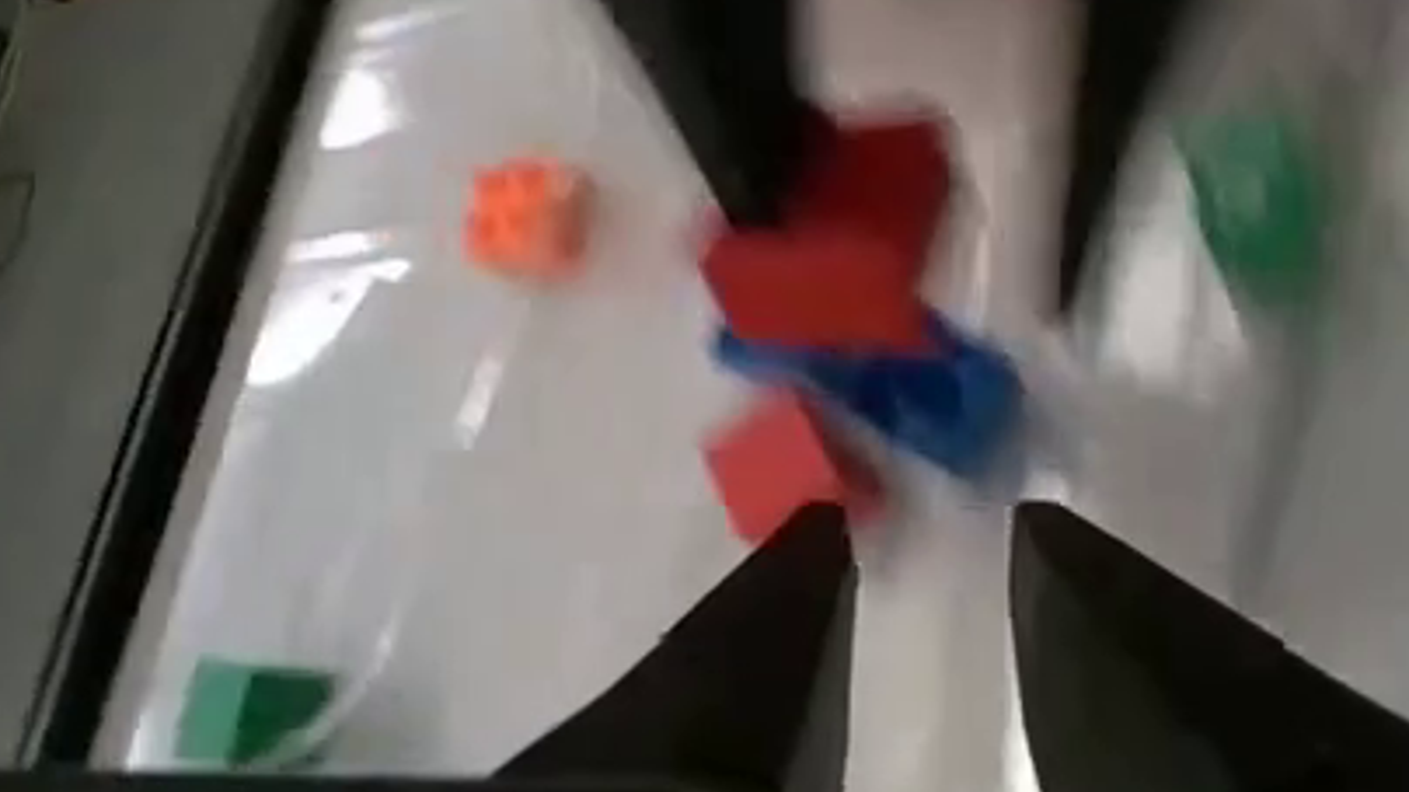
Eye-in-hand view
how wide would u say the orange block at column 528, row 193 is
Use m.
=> roughly 0.039 m
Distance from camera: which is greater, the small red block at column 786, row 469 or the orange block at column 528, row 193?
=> the orange block
